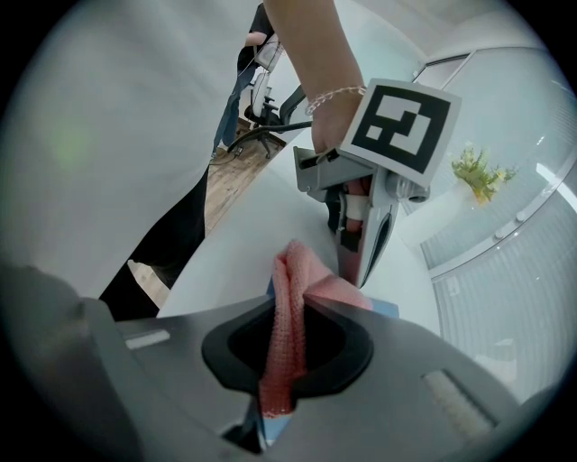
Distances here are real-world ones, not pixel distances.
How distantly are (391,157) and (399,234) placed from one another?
37.9 centimetres

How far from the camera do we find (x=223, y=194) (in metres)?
1.058

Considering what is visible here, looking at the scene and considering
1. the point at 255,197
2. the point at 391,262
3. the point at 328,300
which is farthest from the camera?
the point at 391,262

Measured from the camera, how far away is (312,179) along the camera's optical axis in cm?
14.4

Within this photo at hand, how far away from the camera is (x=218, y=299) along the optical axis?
0.294 ft

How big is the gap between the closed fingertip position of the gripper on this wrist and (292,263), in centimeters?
2.3

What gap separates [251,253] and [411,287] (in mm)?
361

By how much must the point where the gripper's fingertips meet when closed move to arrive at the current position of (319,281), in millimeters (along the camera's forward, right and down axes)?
(12, 33, 0)

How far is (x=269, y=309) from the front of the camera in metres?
0.082

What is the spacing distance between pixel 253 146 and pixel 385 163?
6.450 feet

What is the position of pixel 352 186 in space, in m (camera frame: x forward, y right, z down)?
(0.101, 0.048, -0.031)

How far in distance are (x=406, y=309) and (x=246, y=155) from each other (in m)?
1.783

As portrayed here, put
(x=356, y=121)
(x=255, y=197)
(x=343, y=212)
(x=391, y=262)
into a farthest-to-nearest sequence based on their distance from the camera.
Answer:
(x=391, y=262) → (x=255, y=197) → (x=343, y=212) → (x=356, y=121)

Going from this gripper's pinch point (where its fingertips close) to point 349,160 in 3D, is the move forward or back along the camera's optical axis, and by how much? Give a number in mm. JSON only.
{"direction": "back", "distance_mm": 22}

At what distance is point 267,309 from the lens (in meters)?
0.080

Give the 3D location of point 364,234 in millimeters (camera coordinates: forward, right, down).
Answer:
(99, 58, 7)

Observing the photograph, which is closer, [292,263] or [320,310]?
[320,310]

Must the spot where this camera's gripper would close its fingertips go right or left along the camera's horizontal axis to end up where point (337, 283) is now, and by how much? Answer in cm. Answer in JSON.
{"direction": "right", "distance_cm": 5.2}

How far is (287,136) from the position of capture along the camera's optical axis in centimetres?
185.1

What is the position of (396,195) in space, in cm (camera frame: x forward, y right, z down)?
(8.0, 7.3, -2.1)

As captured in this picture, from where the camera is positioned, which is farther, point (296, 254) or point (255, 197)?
point (255, 197)

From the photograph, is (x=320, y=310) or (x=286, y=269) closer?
(x=320, y=310)

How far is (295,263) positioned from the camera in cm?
10.7

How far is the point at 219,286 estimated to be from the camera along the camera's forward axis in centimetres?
9.5

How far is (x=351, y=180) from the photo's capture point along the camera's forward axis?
9.9 cm

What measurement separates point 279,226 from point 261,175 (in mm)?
87

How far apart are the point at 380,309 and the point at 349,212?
15.9 cm
